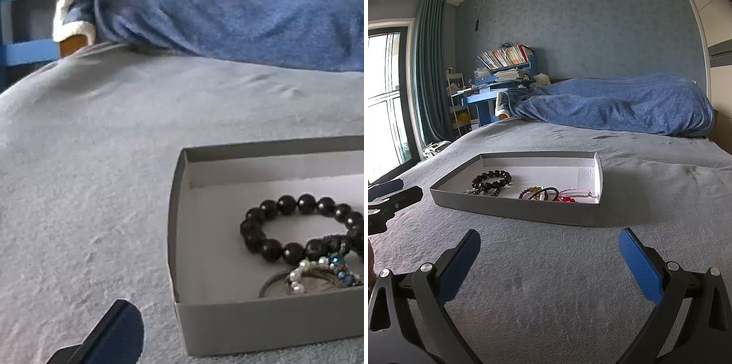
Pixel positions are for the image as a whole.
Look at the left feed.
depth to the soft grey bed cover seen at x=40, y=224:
32.4 centimetres
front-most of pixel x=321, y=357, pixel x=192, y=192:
pixel x=321, y=357
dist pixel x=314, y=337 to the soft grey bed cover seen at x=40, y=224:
22.9 centimetres
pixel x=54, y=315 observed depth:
23.2 centimetres
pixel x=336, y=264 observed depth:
22.5 centimetres
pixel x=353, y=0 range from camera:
90.7 centimetres
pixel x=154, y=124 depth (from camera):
53.4 centimetres
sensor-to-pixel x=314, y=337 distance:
18.5 centimetres
